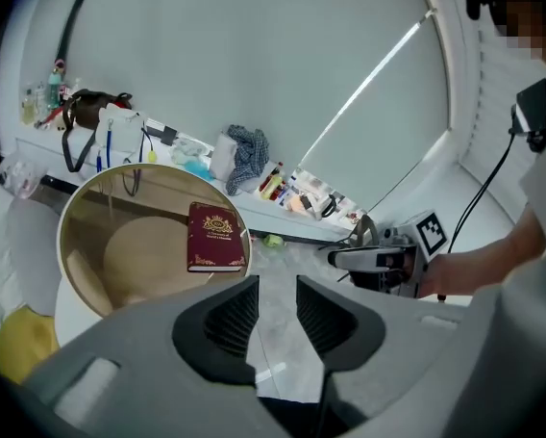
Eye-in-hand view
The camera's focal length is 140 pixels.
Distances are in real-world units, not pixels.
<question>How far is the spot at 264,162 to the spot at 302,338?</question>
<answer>44.9 inches</answer>
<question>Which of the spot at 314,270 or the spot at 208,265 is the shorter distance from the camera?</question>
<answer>the spot at 208,265</answer>
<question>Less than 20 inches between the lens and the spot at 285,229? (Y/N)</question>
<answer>N</answer>
